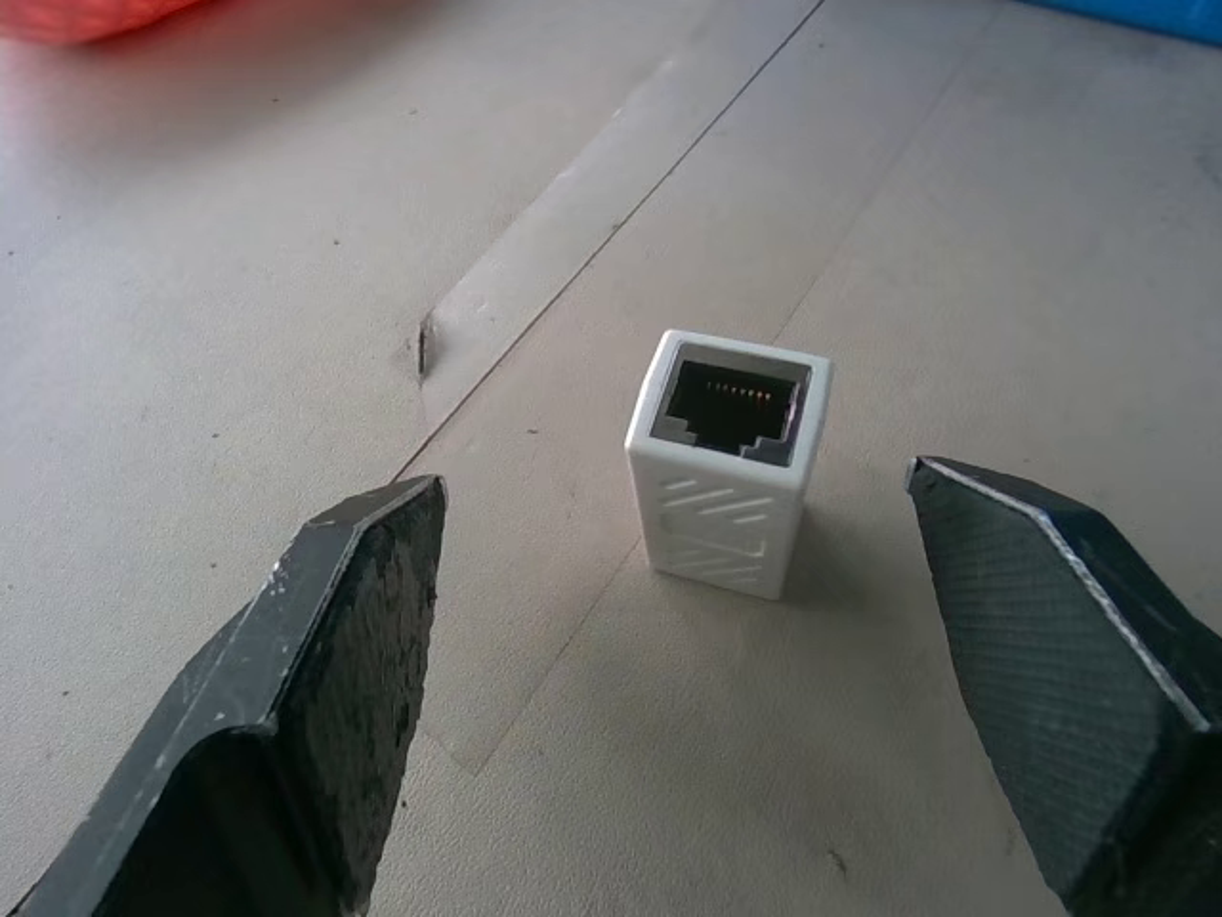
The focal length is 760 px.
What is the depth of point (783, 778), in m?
0.100
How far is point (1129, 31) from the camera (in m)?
0.177
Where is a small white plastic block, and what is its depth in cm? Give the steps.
Pixel: (730, 465)
Opposite edges: (625, 437), (809, 481)
Apparent size = √((809 − 625)² + (481 − 437)²) = 189 px
True size ≈ 2.3 cm
Depth = focal length × true size / apparent size = 760 × 2.3 / 189 = 9.2 cm
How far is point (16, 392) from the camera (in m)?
0.157
